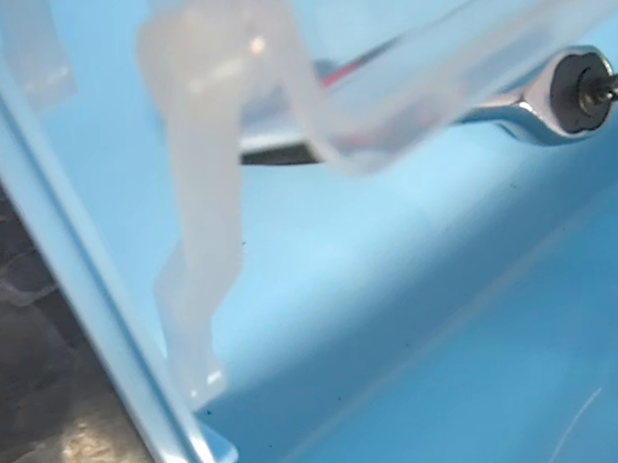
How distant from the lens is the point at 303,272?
0.157 metres

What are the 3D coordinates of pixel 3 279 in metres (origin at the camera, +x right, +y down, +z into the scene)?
(-0.071, 0.010, 0.120)

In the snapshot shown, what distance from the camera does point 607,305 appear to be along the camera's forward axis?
0.621ft

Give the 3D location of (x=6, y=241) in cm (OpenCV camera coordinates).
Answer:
(-7.0, 0.2, 12.0)

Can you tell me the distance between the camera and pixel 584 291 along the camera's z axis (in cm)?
19.5

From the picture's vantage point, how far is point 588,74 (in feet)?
0.665

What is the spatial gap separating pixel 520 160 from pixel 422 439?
93mm

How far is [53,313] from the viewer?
12.6 centimetres

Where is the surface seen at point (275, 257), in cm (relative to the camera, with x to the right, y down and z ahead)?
(-1.0, 0.7, 15.3)

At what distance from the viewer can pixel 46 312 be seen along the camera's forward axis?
125mm

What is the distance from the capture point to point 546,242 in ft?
0.695

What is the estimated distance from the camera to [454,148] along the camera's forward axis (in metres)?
0.186

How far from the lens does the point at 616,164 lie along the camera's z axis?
233 millimetres

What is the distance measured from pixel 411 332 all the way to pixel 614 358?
0.172ft
